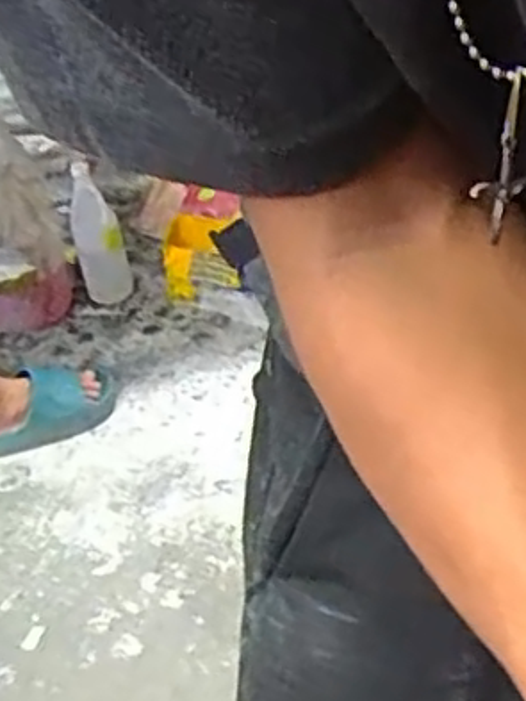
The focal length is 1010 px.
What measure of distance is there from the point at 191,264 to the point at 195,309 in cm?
9.9

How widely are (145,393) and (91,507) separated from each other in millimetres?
254

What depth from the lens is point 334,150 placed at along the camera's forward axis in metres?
0.262

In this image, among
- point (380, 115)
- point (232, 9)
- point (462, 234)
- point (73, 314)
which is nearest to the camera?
point (232, 9)

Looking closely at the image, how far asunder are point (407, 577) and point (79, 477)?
1.166 meters

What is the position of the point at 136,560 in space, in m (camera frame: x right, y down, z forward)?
(-0.178, 0.298, 1.442)

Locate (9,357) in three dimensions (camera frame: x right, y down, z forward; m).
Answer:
(-0.461, 0.015, 1.900)

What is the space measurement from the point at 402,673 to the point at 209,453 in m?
1.150

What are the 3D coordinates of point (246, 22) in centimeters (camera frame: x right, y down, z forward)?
(-0.3, -7.4, 23.4)

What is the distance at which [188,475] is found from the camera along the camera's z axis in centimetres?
156.3

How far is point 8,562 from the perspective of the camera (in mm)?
1444

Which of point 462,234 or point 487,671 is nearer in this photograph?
point 462,234

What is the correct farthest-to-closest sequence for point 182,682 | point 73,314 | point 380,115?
point 73,314
point 182,682
point 380,115

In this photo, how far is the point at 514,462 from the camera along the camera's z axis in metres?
0.260

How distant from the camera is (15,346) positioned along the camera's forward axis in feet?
6.058

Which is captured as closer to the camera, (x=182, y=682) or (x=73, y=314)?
(x=182, y=682)

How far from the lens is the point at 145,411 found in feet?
5.504

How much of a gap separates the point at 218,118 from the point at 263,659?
30.5 cm

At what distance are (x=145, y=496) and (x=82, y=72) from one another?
129.5cm

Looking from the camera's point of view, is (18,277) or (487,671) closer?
(487,671)

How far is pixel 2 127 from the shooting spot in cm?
186.2

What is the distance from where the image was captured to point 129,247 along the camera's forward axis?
1.981 m

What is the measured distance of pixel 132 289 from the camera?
1.928 meters
